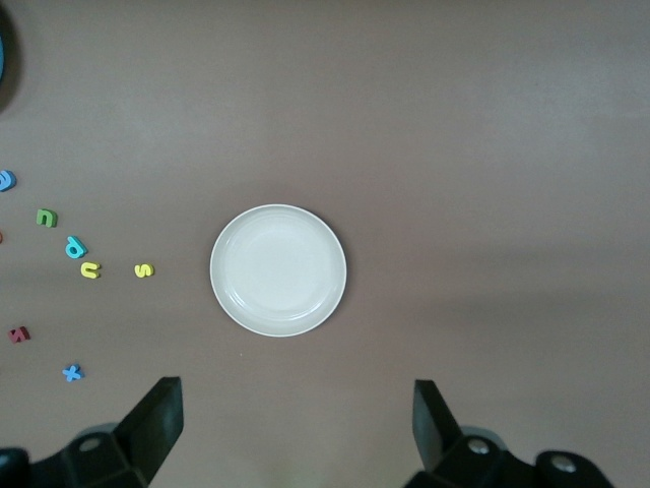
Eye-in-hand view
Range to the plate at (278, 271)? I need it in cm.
About 59.3 cm.
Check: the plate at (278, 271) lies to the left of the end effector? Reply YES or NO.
YES.
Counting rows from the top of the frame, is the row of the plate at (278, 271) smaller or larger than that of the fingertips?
Smaller.
